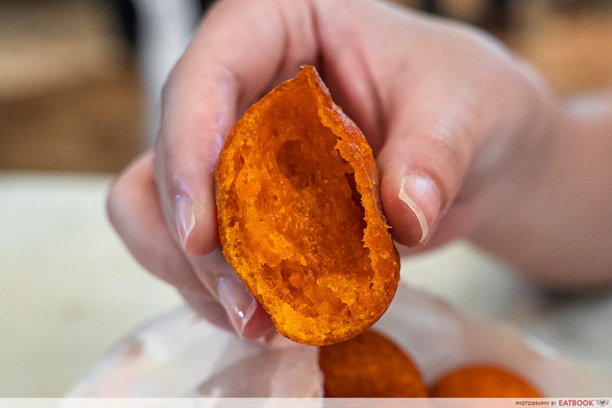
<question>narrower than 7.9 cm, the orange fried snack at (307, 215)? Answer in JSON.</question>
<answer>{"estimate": true}</answer>
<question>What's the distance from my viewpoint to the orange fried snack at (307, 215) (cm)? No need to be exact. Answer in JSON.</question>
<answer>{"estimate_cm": 17}</answer>
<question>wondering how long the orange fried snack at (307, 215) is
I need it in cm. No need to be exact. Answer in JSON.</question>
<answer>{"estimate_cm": 5}</answer>
